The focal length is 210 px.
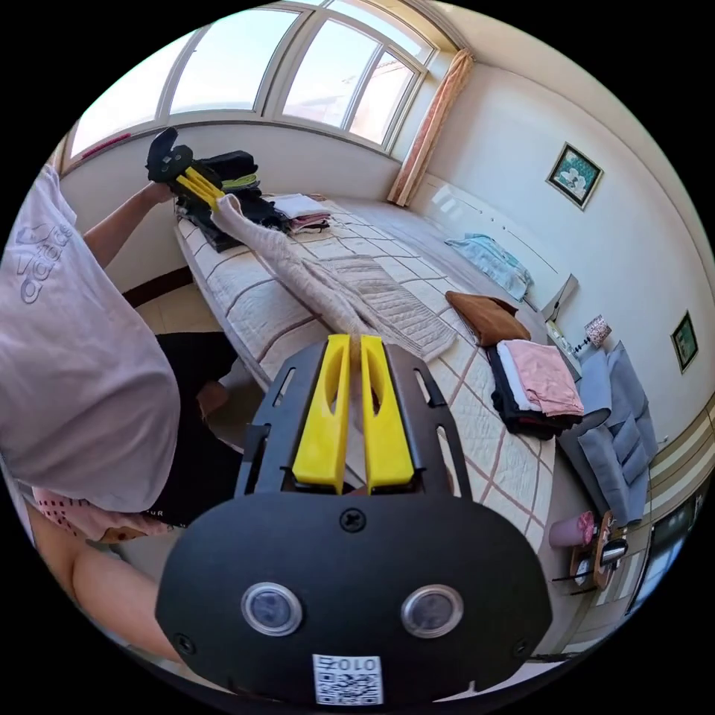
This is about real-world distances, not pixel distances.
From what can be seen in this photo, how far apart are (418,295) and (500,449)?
0.625 metres

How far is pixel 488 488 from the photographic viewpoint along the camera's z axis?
1.231 feet

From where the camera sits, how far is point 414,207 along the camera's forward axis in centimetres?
206.6

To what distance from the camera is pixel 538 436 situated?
52.2 centimetres

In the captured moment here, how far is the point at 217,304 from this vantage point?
21.97 inches

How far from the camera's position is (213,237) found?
566mm

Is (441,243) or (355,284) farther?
(441,243)

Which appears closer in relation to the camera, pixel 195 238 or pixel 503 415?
pixel 503 415

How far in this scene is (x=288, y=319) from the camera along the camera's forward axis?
498 mm

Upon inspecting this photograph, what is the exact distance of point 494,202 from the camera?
1.509 metres

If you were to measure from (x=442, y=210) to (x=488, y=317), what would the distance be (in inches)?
80.16

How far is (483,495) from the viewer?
363mm

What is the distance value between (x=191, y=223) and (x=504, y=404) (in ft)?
4.894

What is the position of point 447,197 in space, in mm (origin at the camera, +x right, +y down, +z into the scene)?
(1019, -1889, 1796)

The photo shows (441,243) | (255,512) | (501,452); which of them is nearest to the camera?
(255,512)

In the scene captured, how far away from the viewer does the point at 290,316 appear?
0.504m

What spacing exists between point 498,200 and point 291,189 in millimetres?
2043

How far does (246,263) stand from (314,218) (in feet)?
1.438

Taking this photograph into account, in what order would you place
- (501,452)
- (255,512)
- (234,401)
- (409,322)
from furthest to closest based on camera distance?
(234,401), (409,322), (501,452), (255,512)

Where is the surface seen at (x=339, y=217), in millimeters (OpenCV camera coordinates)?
(-111, -913, 1119)

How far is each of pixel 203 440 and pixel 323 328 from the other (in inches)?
15.11

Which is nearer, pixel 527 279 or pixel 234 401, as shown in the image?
pixel 234 401

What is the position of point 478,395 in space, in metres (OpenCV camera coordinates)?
(0.363, 0.093, 0.563)
